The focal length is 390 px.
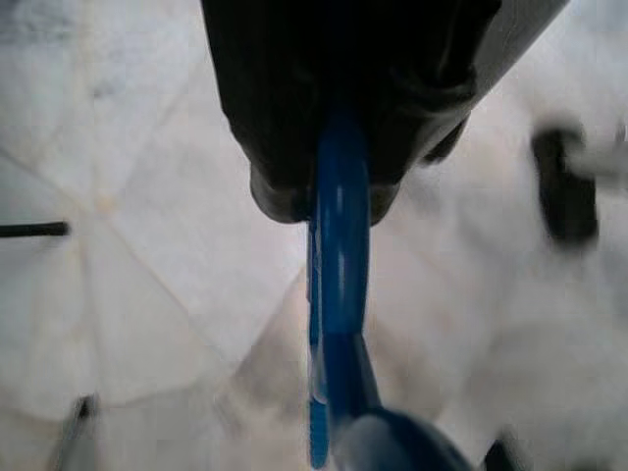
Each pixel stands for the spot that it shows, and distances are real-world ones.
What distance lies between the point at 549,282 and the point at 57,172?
2.683 ft

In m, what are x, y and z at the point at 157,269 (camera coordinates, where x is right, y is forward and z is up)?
(-0.261, 0.650, -0.053)

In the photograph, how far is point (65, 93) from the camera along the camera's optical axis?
66.2cm

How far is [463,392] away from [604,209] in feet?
1.152

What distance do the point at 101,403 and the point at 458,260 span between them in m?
0.646

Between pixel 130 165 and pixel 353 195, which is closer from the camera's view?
pixel 353 195

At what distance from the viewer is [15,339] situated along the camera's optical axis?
0.694m

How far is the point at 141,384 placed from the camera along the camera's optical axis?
0.661 metres

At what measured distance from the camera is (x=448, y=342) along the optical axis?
0.609 metres

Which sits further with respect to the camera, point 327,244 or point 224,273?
point 224,273

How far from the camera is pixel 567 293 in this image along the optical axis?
1.958ft

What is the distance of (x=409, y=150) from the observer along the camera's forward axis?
69 mm

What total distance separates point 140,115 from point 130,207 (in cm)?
15.3

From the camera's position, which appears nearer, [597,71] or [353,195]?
[353,195]

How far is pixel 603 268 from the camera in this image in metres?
0.594

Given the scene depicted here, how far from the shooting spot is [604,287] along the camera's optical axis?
59.4 centimetres

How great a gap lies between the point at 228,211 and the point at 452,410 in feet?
1.561

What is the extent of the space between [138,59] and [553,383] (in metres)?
0.837

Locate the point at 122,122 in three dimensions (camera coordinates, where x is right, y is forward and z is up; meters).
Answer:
(-0.319, 0.648, 0.191)

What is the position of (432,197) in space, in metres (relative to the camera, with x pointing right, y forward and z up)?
(0.180, 0.603, 0.061)

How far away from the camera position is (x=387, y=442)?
57mm
